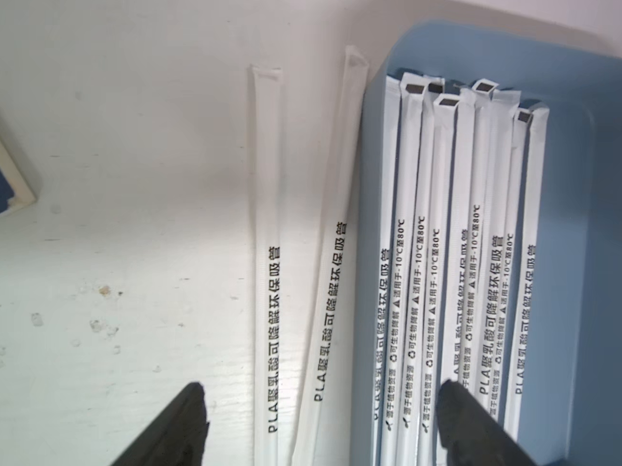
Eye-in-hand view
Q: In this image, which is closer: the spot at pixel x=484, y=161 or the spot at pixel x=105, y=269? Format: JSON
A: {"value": "spot at pixel x=105, y=269"}
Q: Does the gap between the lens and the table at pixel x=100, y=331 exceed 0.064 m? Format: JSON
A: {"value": true}
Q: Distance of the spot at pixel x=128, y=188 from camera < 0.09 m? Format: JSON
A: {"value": false}
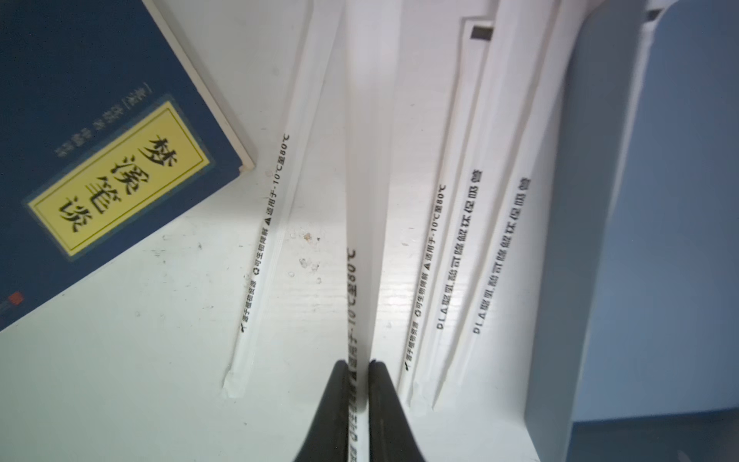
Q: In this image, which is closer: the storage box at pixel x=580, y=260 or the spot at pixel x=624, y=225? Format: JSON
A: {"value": "storage box at pixel x=580, y=260"}
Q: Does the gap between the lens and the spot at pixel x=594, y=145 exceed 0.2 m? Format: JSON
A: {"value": false}
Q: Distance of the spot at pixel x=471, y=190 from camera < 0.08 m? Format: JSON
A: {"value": false}
